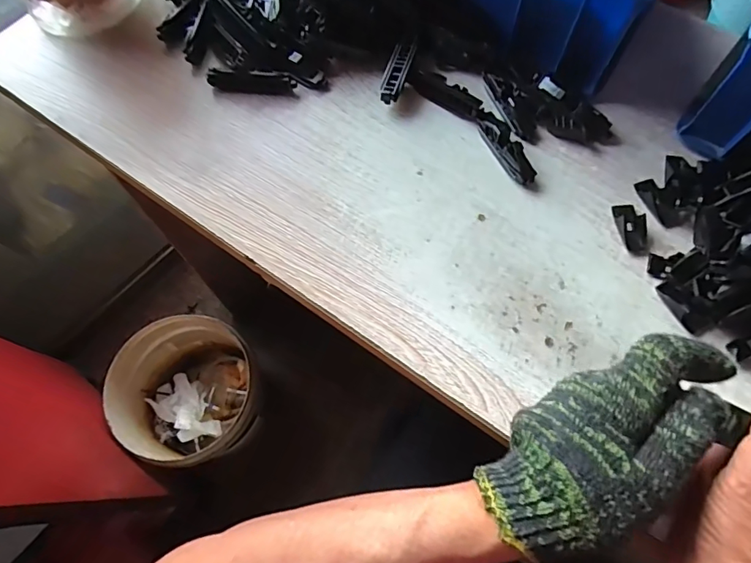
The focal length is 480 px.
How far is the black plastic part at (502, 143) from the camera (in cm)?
41.1
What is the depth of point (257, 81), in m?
0.438
